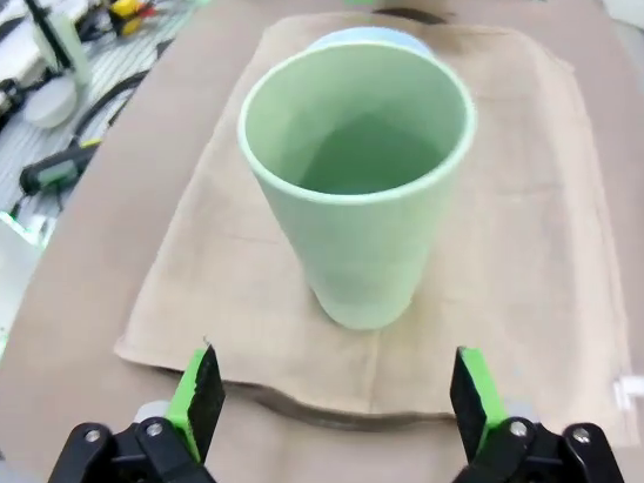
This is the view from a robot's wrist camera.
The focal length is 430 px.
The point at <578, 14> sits 18 in from the camera.
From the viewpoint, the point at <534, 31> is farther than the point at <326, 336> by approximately 7 in.
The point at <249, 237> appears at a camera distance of 13 in.
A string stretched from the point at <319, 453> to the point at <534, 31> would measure 20 in.
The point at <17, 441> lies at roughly 10 in from the camera.
